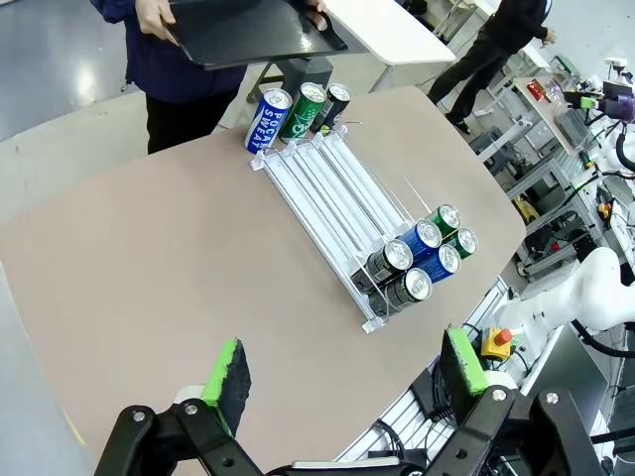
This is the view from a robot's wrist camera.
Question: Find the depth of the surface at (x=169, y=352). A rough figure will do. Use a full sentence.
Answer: The picture puts the surface at (x=169, y=352) at a depth of 467 millimetres.

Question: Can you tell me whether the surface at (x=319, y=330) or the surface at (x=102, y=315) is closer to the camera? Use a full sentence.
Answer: Looking at the surface at (x=319, y=330) and the surface at (x=102, y=315), what sits nearer the lens is the surface at (x=102, y=315).

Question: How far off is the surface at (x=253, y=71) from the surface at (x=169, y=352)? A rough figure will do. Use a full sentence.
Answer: The actual distance between the surface at (x=169, y=352) and the surface at (x=253, y=71) is close to 2013 millimetres.

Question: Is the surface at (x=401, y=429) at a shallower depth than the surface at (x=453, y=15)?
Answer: yes

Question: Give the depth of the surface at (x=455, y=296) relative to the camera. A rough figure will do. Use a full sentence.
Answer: The picture puts the surface at (x=455, y=296) at a depth of 740 millimetres.

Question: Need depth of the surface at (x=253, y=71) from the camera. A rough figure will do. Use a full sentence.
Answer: Looking through the camera, the surface at (x=253, y=71) is about 2054 millimetres away.

